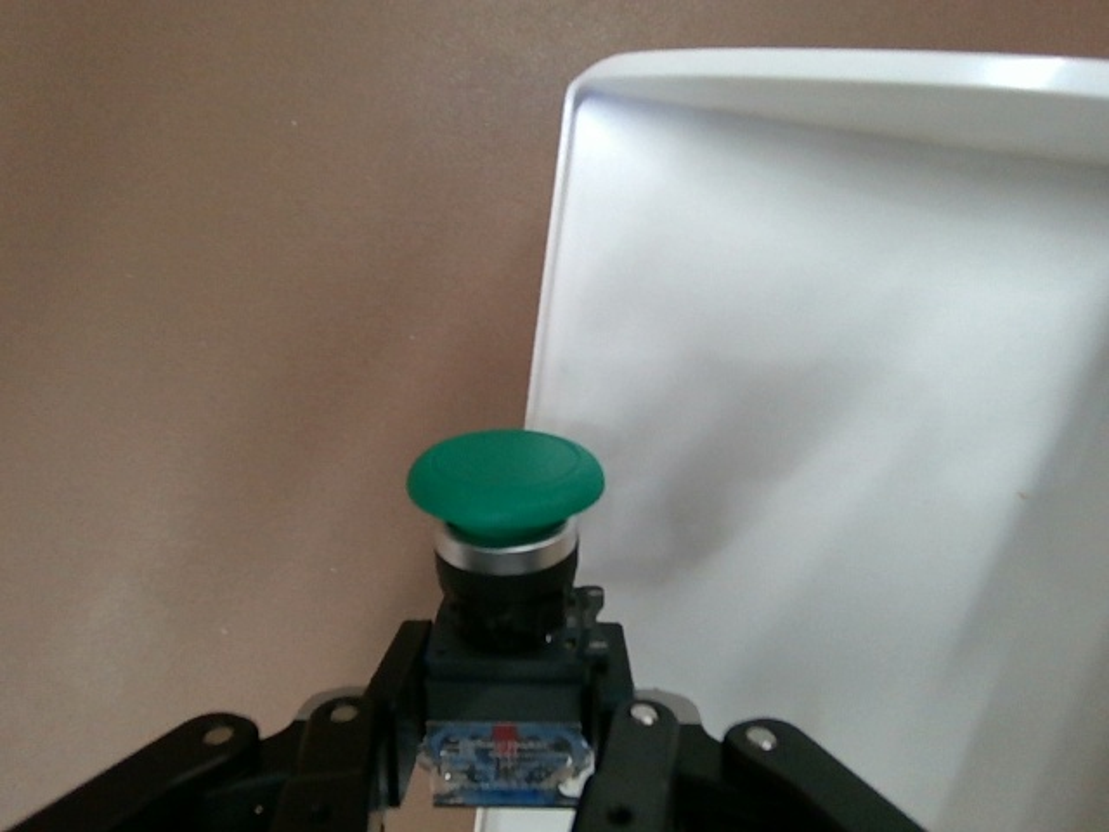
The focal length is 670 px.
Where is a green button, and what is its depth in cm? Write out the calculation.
Position in the image: (503, 486)
Opposite edges: (408, 487), (602, 487)
Apparent span = 602 − 408 = 194 px
Physical span ≈ 3.7 cm
Depth = focal length × physical span ÷ apparent span = 670 × 3.7 ÷ 194 = 12.8 cm
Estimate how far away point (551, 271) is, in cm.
16.1
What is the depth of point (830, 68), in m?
0.106
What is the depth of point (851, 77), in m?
0.104
